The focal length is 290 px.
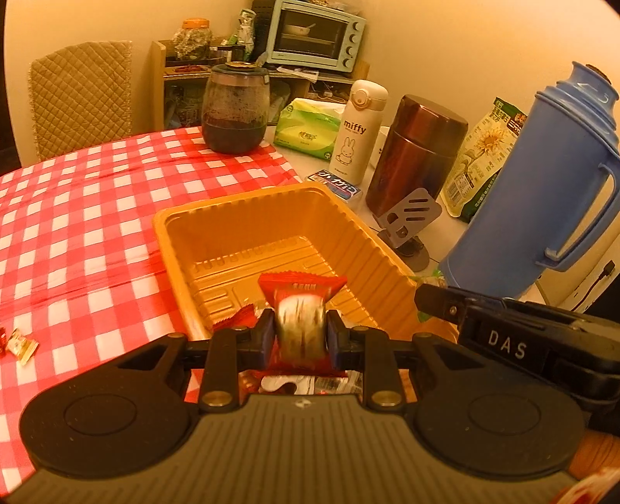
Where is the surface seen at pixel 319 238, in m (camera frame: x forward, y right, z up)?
(0.365, 0.023, 0.008)

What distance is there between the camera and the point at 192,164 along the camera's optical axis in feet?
1.511

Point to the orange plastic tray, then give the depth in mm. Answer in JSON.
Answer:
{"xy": [384, 251], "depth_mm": 297}

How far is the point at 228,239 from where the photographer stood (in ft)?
1.058

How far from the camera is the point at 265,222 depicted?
0.342 m

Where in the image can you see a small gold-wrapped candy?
[21,346]

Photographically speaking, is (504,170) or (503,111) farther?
(503,111)

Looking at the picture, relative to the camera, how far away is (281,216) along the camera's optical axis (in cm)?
35.2

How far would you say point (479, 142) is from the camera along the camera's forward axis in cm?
49.6

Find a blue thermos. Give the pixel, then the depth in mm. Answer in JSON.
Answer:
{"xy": [543, 186], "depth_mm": 218}

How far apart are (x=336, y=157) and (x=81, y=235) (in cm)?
42.4

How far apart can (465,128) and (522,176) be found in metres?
0.143

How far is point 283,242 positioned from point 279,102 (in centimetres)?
99.2

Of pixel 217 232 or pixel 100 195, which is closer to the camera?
pixel 217 232

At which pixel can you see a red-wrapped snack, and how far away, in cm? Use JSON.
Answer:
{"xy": [300, 310], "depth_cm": 13.4}

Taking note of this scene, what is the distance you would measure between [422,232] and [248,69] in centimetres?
41.1

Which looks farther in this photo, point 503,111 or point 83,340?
point 503,111

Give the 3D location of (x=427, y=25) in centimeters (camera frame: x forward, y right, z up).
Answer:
(78.0, 47.6, 82.8)

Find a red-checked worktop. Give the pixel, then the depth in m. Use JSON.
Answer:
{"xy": [97, 202], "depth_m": 0.349}

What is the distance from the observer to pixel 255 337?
10.4 centimetres

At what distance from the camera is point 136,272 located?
0.935 feet

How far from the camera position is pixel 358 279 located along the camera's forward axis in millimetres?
322

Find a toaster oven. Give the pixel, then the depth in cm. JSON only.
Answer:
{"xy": [316, 33], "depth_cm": 100.2}
